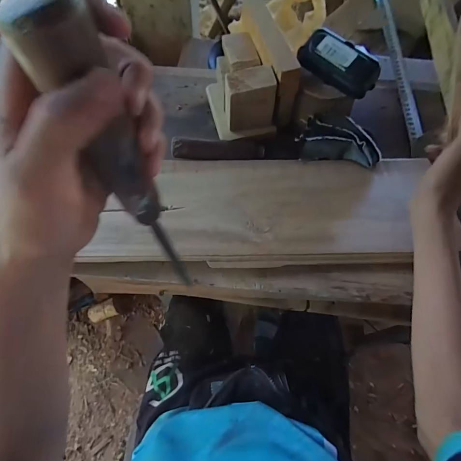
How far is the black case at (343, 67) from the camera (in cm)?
40.8
